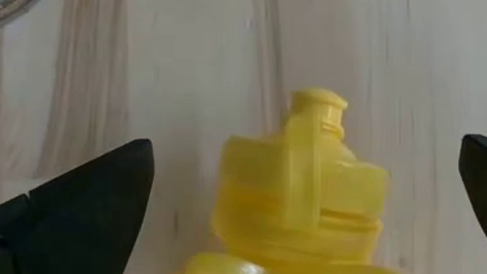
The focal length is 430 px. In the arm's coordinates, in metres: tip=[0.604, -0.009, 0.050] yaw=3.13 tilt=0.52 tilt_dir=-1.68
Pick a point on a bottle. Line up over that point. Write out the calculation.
Bottle: pixel (307, 230)
Going straight down, the gripper lands at: (298, 160)
Gap right in the picture ~ -0.003 m
Gap up in the picture ~ -0.017 m
Picture right, in the arm's axes = (cos(yaw), sin(yaw)) = (cos(3.13), sin(3.13)) = (-1.000, 0.012)
Picture up, in the arm's axes = (-sin(yaw), cos(yaw)) = (-0.012, -1.000)
Move = gap right * picture right + gap up * picture up = -0.003 * (-1.000, 0.012) + (-0.017) * (-0.012, -1.000) = (0.003, 0.017) m
Goal = tip + move = (0.604, -0.009) + (0.003, 0.017) = (0.607, 0.008) m
Length of the move = sqrt(0.003**2 + 0.017**2) = 0.017 m
Lined up before the move (within 0.02 m)? 0.017 < 0.02, so yes
